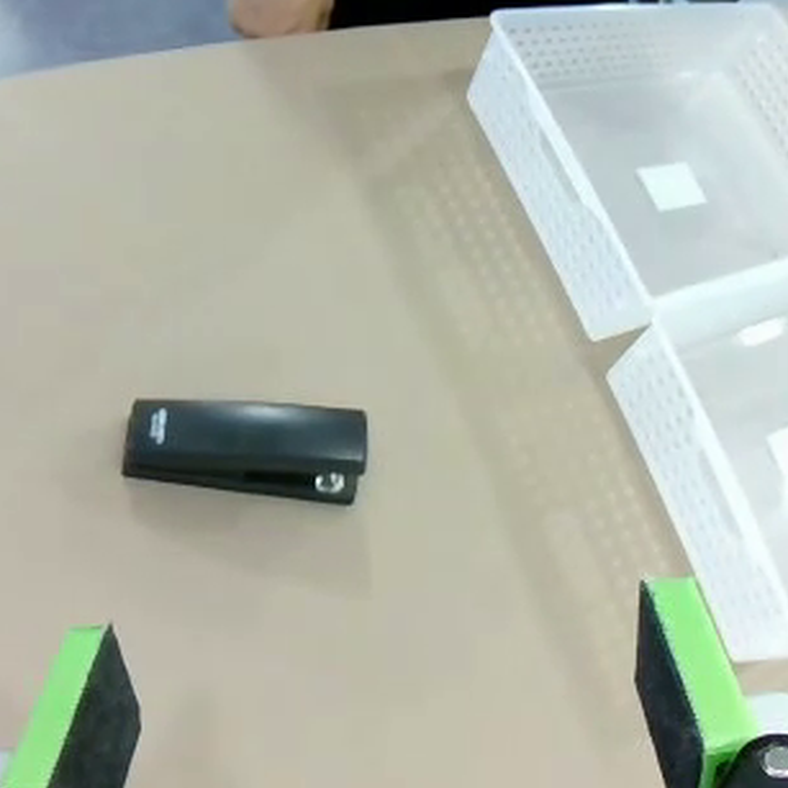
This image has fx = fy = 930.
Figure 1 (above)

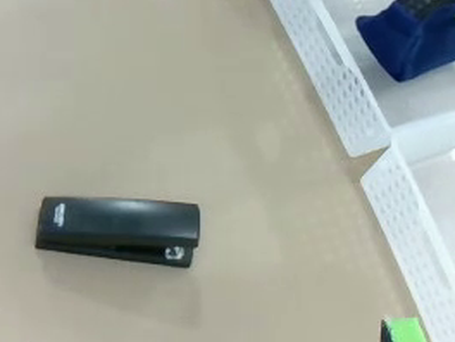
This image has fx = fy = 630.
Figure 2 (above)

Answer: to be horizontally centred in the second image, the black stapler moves right.
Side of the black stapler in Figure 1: left.
